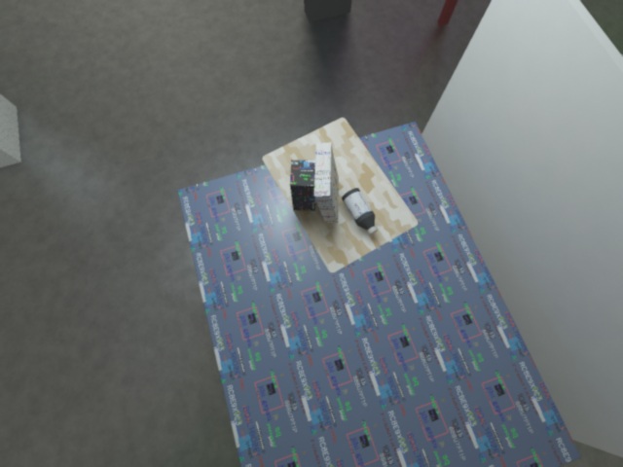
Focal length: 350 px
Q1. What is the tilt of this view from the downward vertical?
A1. roughly 18°

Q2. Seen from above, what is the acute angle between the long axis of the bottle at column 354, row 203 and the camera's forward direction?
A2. roughly 27°

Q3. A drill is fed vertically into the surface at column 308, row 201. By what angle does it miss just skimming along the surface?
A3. roughly 0°

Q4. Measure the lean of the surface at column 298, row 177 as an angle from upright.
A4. roughly 90°

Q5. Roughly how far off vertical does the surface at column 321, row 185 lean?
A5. roughly 80°

